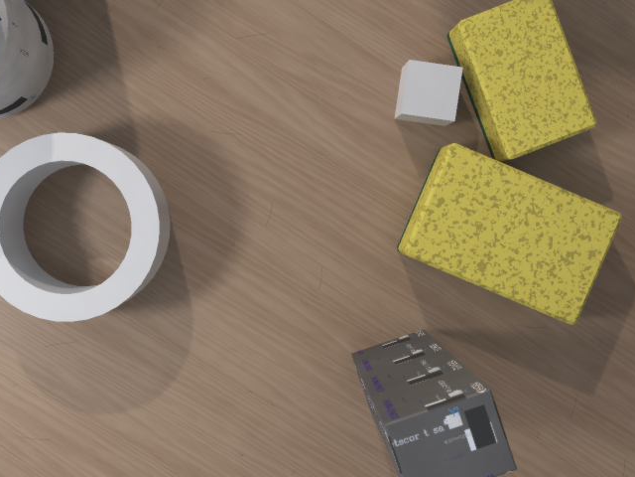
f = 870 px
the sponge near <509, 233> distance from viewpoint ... 51.1 cm
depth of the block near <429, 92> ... 51.3 cm
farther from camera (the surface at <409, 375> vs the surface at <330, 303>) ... the surface at <330, 303>
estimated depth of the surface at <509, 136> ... 50.9 cm
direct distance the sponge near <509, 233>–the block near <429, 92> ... 9.4 cm
